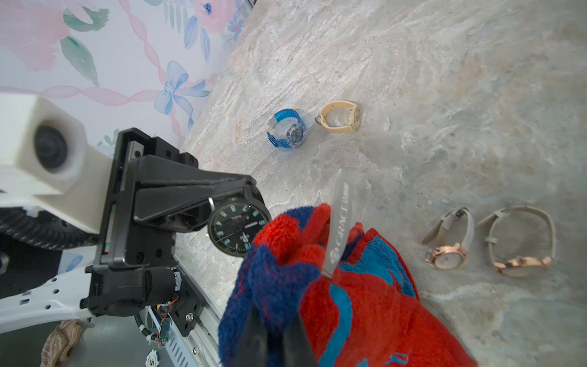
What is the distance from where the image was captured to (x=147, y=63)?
0.545m

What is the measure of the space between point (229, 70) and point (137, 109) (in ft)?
0.889

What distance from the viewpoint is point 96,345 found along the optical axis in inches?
19.93

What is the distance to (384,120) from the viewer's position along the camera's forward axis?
1.043ft

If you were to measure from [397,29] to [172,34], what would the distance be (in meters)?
0.560

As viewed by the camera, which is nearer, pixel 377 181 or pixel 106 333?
pixel 377 181

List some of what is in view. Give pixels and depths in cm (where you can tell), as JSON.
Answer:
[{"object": "blue watch", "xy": [290, 134], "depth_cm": 36.2}, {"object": "cloth", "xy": [349, 286]}, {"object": "tan watch", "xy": [341, 120]}]

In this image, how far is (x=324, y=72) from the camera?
0.411 meters

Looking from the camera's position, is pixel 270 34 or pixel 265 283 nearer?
pixel 265 283

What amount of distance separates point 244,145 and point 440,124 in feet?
1.158

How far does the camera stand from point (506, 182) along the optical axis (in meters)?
0.225

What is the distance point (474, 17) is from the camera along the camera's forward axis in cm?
29.6

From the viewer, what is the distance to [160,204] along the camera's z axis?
14.3 cm

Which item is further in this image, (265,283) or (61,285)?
(61,285)

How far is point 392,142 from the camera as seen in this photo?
0.301 m

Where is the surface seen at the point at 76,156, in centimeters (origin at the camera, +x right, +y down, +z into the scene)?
(-10.7, -1.3, 10.8)

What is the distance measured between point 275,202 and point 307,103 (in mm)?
194

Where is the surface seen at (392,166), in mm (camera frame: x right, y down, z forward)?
(158, -22, 290)
